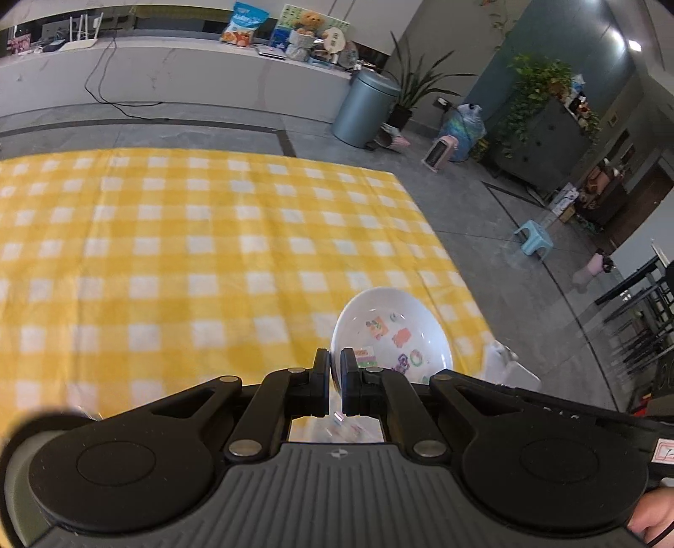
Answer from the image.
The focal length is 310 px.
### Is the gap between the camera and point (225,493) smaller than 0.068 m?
Yep

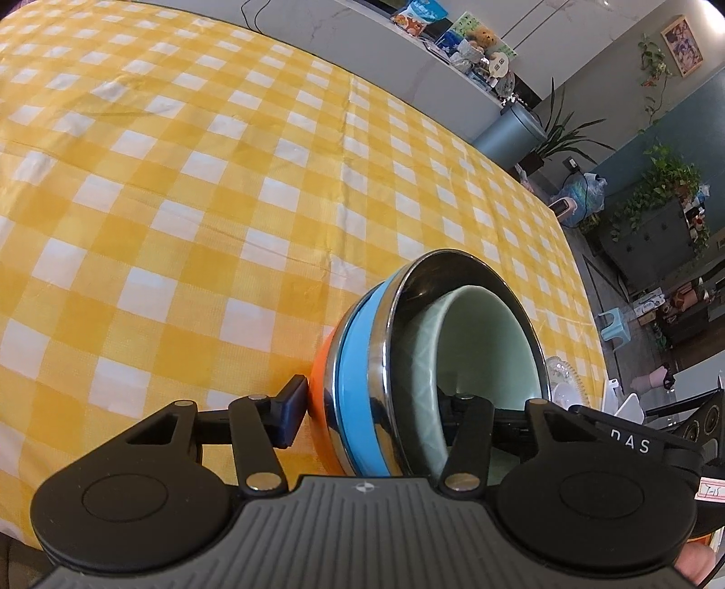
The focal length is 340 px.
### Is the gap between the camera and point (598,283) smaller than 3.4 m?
Yep

